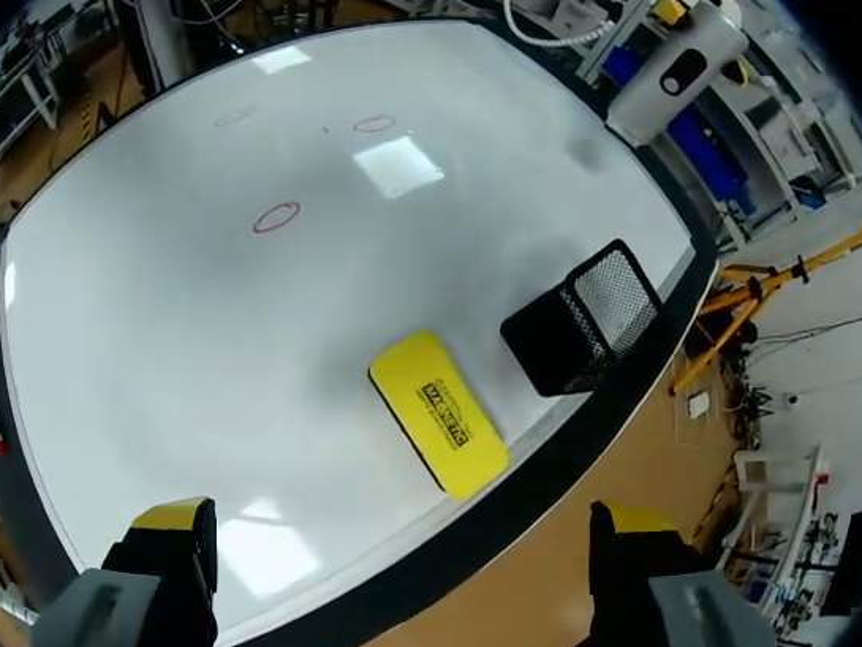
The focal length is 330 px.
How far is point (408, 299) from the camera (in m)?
0.248
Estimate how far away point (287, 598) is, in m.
0.191
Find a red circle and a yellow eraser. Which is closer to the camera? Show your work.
Red circle: at (291, 208), depth ≈ 24.5 cm
Yellow eraser: at (415, 377), depth ≈ 21.2 cm
Depths: 21.2 < 24.5
Closer to the camera: yellow eraser
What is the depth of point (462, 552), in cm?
22.1
